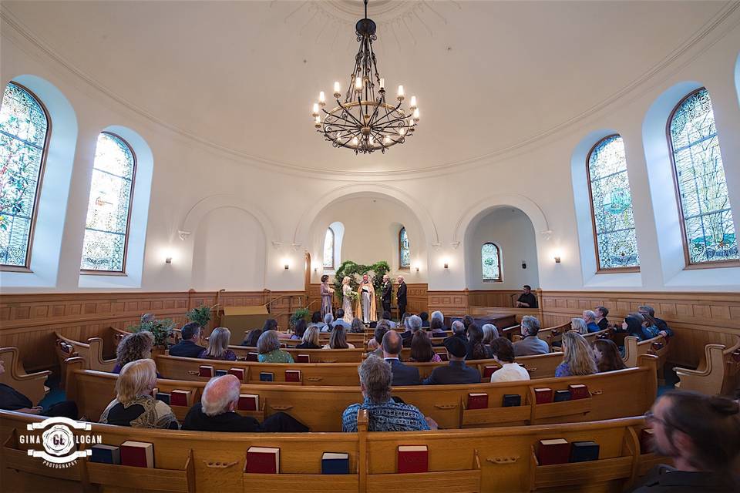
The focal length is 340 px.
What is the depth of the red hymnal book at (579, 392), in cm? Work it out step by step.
Opposite edges: (569, 392), (590, 392)
Actual span ≈ 16.9 cm
Span in pixels = 590 − 569 = 21 px
Depth = focal length × actual span / span in pixels = 340 × 16.9 / 21 = 273.6 cm
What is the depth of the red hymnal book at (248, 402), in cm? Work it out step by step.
Opposite edges: (237, 402), (259, 402)
Actual span ≈ 16.3 cm
Span in pixels = 259 − 237 = 22 px
Depth = focal length × actual span / span in pixels = 340 × 16.3 / 22 = 251.9 cm
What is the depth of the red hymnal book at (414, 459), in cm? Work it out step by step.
Opposite edges: (396, 459), (429, 459)
Actual span ≈ 15.3 cm
Span in pixels = 429 − 396 = 33 px
Depth = focal length × actual span / span in pixels = 340 × 15.3 / 33 = 157.6 cm
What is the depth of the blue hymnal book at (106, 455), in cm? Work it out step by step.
Opposite edges: (91, 452), (119, 455)
Actual span ≈ 13.5 cm
Span in pixels = √((119 − 91)² + (455 − 452)²) = 28 px
Depth = focal length × actual span / span in pixels = 340 × 13.5 / 28 = 163.9 cm
